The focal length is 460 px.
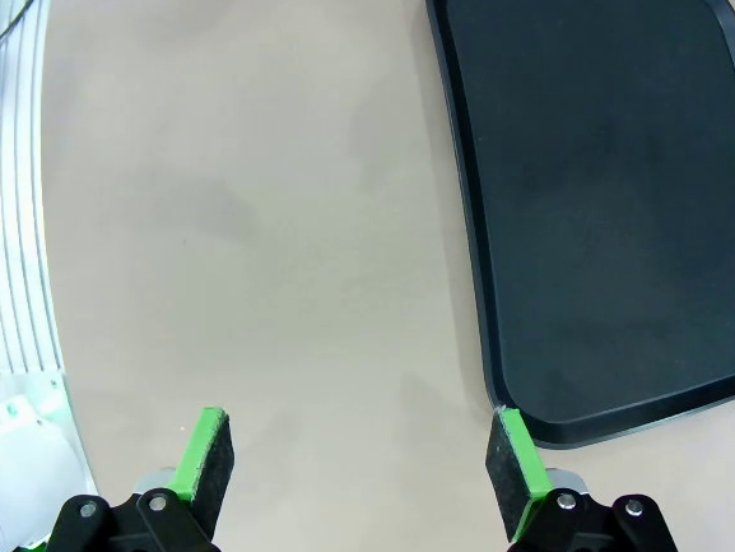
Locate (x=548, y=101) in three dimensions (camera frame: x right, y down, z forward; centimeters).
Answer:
(11.6, -11.3, 26.7)

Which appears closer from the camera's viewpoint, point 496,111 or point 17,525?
point 496,111

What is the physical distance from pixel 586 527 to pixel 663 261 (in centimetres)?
25.3

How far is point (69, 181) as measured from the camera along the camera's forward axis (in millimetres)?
285

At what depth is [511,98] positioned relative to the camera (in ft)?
0.878

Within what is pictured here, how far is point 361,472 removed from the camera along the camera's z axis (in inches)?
11.42

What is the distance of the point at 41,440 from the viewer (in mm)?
400

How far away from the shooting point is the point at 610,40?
26.2 centimetres

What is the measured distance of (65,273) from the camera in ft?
0.950

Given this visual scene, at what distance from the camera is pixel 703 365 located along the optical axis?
0.273 meters

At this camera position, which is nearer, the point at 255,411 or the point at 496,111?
the point at 496,111

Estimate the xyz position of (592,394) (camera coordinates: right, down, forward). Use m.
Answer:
(0.152, 0.079, 0.278)

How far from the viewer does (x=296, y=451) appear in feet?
0.954

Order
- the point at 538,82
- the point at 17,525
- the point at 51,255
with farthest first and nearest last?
the point at 17,525 > the point at 51,255 > the point at 538,82

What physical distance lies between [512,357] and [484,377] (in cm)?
2.3

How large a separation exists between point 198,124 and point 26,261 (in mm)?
329

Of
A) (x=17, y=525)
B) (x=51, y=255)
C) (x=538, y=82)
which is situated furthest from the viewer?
(x=17, y=525)

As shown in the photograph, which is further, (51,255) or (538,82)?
(51,255)

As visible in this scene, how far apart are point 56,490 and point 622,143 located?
610 mm

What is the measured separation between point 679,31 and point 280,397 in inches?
15.69

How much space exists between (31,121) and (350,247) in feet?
1.459

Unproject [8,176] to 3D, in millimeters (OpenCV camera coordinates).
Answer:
(-433, -124, 426)

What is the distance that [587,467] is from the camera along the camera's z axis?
28.5cm
